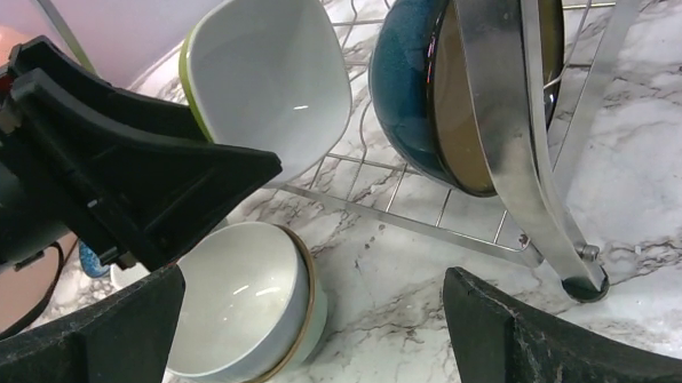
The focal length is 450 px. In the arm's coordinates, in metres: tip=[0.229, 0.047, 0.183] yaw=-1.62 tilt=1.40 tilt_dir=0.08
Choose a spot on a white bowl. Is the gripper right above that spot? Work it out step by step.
White bowl: at (261, 63)
Going straight down, the gripper lands at: (491, 357)
Offset right in the picture: about -0.049 m
Offset up in the picture: about 0.147 m
Picture right, in the arm's axes = (cos(yaw), sin(yaw)) = (cos(-1.62), sin(-1.62)) = (-0.049, -0.999)
Picture up, in the arm's axes = (-sin(yaw), cos(yaw)) = (0.999, -0.049)
Move = offset right * picture right + offset up * picture up = -0.049 * (-0.049, -0.999) + 0.147 * (0.999, -0.049) = (0.149, 0.042) m
Target = tip + move = (0.229, 0.047) + (0.149, 0.042) = (0.378, 0.089) m
Length of the move = sqrt(0.149^2 + 0.042^2) = 0.155 m
Lined up (within 0.02 m)? 0.155 >= 0.02, so no
